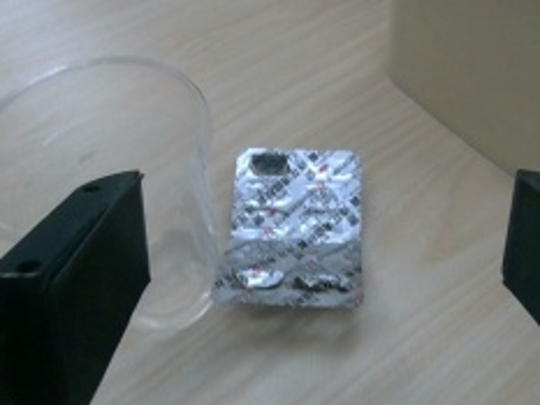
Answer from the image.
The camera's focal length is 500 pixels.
how far away is the silver blister pack @ x=290, y=264 from the camera in this shot
In centimeters, please. A rough figure will do. 20
Can the hand, opened 10 centimetres, get around the silver blister pack @ x=290, y=264? Yes
